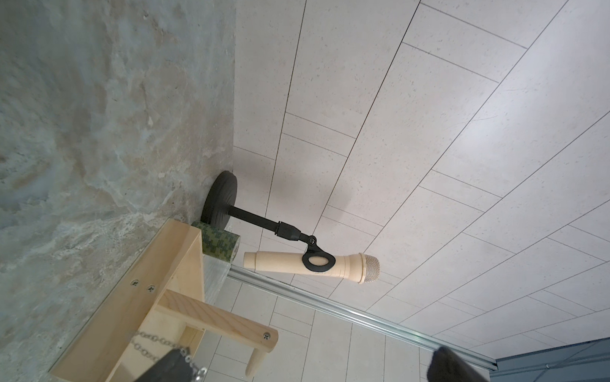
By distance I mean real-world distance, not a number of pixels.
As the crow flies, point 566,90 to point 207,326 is 482 mm.
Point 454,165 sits 409 mm from the camera.
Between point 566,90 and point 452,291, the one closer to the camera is point 566,90.
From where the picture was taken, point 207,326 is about 226 mm away.
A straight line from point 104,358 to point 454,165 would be 477 mm long.
